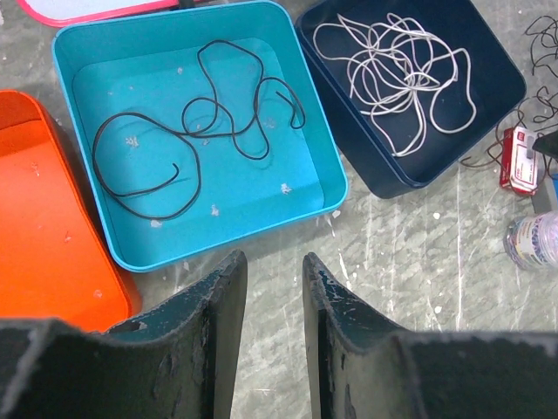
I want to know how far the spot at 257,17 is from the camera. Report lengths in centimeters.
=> 32.9 centimeters
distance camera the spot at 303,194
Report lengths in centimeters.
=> 35.0 centimeters
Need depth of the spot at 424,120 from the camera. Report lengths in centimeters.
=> 39.2 centimeters
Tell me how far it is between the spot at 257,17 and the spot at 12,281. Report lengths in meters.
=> 0.289 meters
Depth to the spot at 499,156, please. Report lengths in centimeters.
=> 41.9 centimeters
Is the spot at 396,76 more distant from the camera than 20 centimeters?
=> Yes
